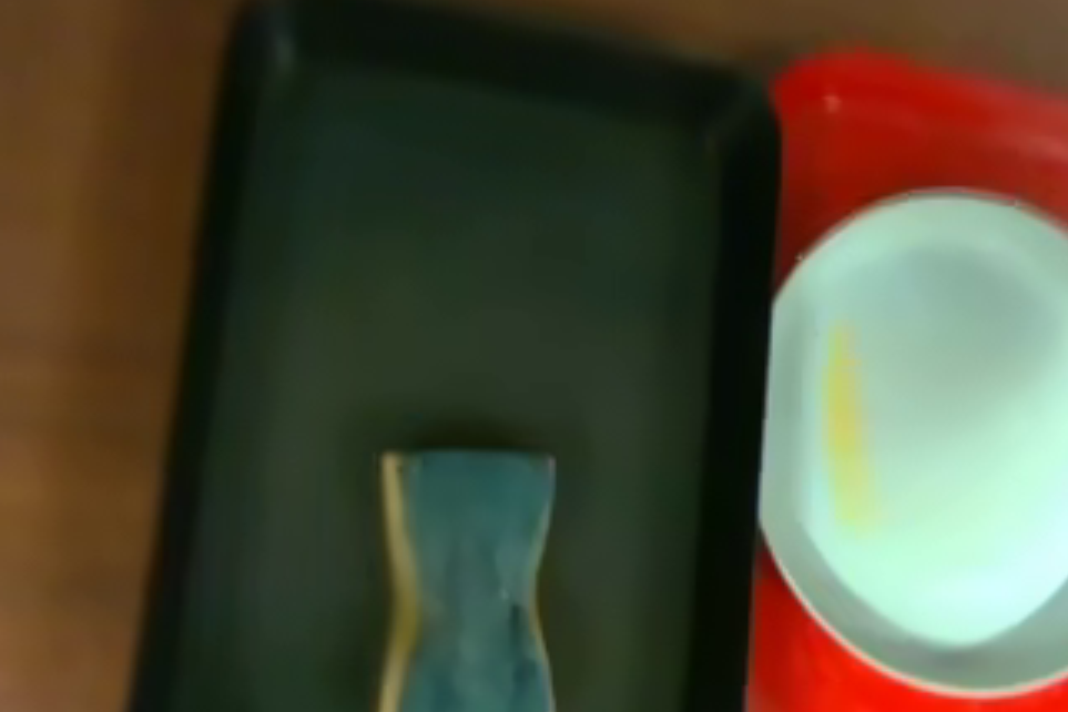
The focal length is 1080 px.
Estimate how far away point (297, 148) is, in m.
0.37
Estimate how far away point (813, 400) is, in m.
0.40
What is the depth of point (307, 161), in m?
0.37
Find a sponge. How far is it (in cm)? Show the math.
Position in the image: (467, 597)
Opposite edges: (390, 598), (537, 598)
Size in pixels = 537 - 390 = 147 px
Physical size ≈ 4.6 cm
Depth = focal length × physical size / size in pixels = 1080 × 4.6 / 147 = 33.8 cm
